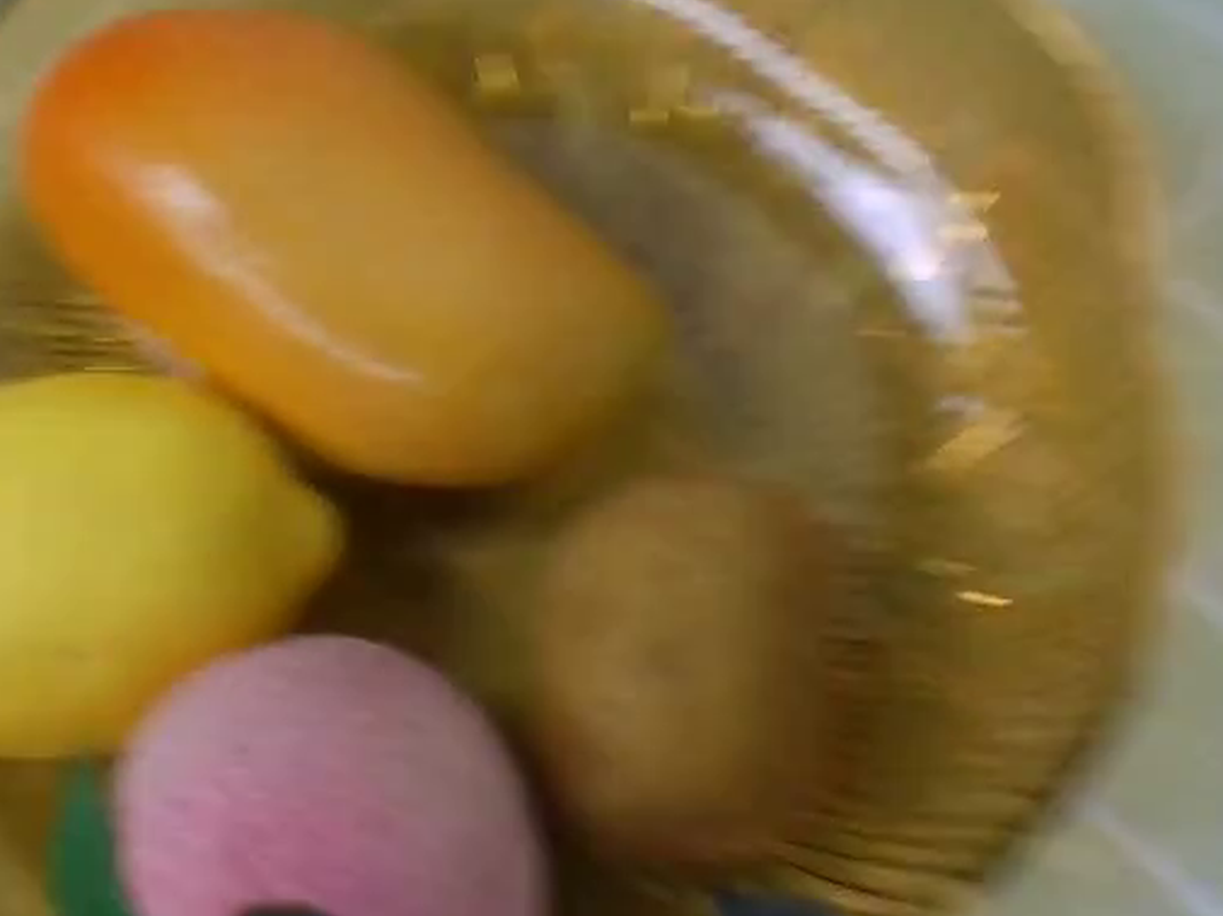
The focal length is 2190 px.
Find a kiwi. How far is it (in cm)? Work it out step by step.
Pixel: (687, 571)
Endpoints: (673, 864), (683, 477)
Size in pixels = √((683 − 673)² + (864 − 477)²) = 387 px
True size ≈ 5.7 cm
Distance from the camera = focal length × true size / size in pixels = 2190 × 5.7 / 387 = 32.3 cm
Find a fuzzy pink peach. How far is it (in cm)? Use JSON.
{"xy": [322, 796], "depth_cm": 27.2}
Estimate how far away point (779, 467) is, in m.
0.335
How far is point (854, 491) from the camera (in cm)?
33.4
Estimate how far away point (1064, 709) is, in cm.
31.1
